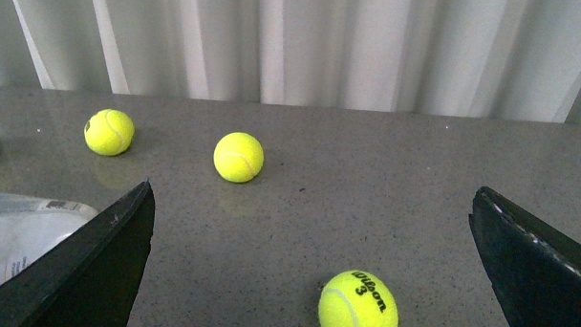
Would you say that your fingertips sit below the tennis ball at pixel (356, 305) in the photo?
No.

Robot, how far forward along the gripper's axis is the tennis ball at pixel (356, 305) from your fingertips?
Approx. 11.3 centimeters.

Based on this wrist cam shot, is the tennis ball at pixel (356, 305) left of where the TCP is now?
No

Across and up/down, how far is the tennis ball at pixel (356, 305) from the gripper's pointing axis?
Right: 5.9 centimeters / down: 22.6 centimeters.

